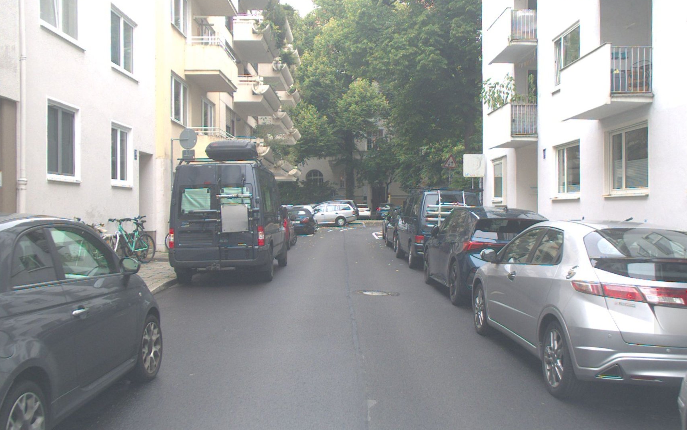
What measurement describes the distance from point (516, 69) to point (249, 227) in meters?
12.1

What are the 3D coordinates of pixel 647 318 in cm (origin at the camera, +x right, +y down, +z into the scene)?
(231, 75, 489)

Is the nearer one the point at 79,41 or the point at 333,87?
the point at 79,41

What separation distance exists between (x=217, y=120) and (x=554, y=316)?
2271cm

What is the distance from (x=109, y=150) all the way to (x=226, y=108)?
13830mm

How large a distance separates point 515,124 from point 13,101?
13039 millimetres

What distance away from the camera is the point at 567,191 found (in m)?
16.7

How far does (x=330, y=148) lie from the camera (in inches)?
2296

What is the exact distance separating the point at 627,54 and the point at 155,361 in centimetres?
1015

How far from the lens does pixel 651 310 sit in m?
4.90

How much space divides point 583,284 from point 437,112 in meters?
30.9

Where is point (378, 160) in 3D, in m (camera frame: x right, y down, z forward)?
(3.23, -4.79, 58.95)

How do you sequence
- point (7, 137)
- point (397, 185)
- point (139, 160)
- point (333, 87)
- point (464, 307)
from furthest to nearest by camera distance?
point (397, 185) > point (333, 87) > point (139, 160) > point (7, 137) > point (464, 307)

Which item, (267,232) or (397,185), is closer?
(267,232)

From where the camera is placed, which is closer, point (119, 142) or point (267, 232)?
point (267, 232)

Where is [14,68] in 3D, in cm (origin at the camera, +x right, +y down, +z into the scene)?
(-558, -236, 1102)

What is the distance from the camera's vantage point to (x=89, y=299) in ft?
14.9

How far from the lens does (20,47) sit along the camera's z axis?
11.3 meters

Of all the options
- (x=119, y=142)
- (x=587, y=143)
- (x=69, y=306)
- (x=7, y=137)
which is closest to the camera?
(x=69, y=306)

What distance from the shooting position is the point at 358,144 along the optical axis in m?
69.9

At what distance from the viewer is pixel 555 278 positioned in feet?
18.6

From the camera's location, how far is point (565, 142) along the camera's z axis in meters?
16.5

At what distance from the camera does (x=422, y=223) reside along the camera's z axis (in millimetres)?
15593
